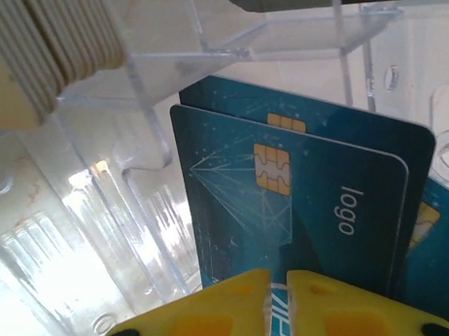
Input: What's the straight-line gap from fingertip to the blue credit card at (225,204) (metres)?
Output: That's about 0.025m.
